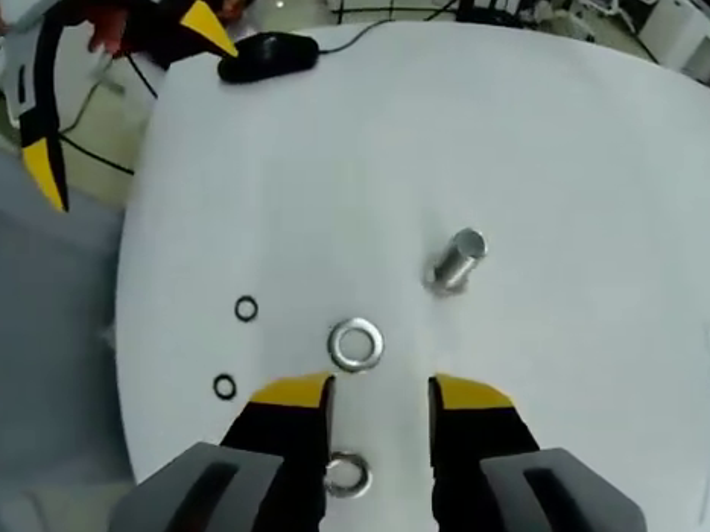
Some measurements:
What's the z-distance of pixel x=286, y=35 from the camera? Reply in plain English. Approximately 0.262 m.
Find the depth of pixel x=204, y=126. Reply in plain English. About 0.265 m.
What's nearer the camera in this picture, pixel x=371, y=0 or pixel x=373, y=101? Reply in plain English. Pixel x=373, y=101 is nearer the lens.
distance camera pixel x=434, y=265
Reply in plain English. Somewhere near 0.217 m.
What's the depth of pixel x=207, y=199 in this frame? Reply in plain English. I'd estimate 0.239 m.
Could you estimate how far pixel x=380, y=484 is from the camera? Reply in plain English. 0.174 m.
